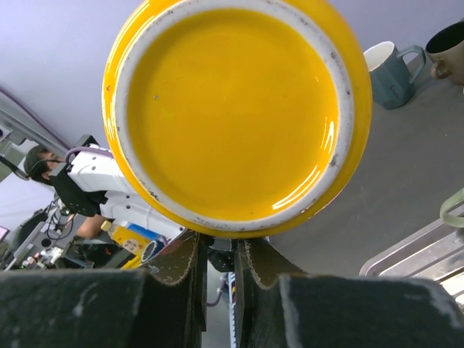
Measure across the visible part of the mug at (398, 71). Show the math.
True span ≈ 11.9 cm
Edges: (392, 42), (405, 103)
Apparent span = √((405 - 392)² + (103 - 42)²) = 62 px
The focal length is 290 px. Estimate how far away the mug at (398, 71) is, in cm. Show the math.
Distance = focal length · true span / apparent span = 290 · 11.9 / 62 = 55.7 cm
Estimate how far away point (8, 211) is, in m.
2.887
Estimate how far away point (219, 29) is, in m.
0.077
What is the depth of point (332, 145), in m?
0.083
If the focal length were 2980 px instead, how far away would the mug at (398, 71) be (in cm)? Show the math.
Distance = focal length · true span / apparent span = 2980 · 11.9 / 62 = 572.0 cm
